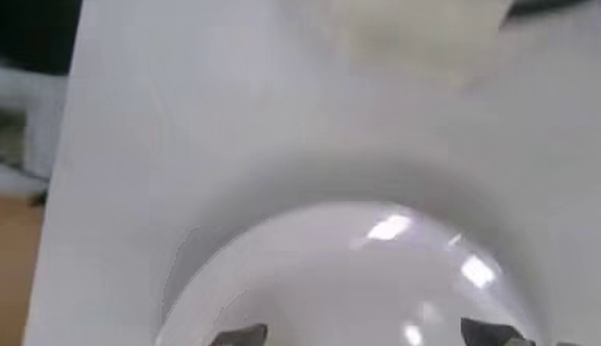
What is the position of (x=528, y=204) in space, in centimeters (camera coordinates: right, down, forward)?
(19.5, 2.7, 42.1)

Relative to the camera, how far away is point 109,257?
42.8cm

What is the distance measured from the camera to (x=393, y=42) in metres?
0.252

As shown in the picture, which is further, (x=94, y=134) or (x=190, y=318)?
(x=94, y=134)

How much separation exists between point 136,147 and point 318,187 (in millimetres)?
153

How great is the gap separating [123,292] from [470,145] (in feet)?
1.024

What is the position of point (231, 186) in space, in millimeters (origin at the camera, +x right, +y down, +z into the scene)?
(-56, 12, 433)

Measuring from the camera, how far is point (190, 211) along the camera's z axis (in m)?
0.431

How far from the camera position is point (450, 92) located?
43.7cm

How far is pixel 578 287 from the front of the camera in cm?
40.8

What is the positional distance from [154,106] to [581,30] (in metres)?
0.372

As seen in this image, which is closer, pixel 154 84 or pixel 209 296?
pixel 209 296

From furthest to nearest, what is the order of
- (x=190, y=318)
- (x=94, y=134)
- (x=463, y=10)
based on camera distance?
(x=94, y=134), (x=190, y=318), (x=463, y=10)

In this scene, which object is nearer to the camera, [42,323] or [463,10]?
[463,10]

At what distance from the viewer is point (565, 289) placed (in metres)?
0.409

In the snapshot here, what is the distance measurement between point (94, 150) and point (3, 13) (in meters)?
0.572

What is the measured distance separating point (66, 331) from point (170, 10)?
0.275 metres

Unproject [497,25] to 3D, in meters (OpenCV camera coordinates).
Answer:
(0.090, -0.067, 0.234)

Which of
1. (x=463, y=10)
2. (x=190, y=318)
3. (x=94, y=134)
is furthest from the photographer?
(x=94, y=134)

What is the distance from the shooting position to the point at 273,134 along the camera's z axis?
437 millimetres

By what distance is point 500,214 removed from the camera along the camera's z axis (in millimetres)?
421

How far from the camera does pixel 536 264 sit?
413 mm

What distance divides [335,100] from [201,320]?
209mm
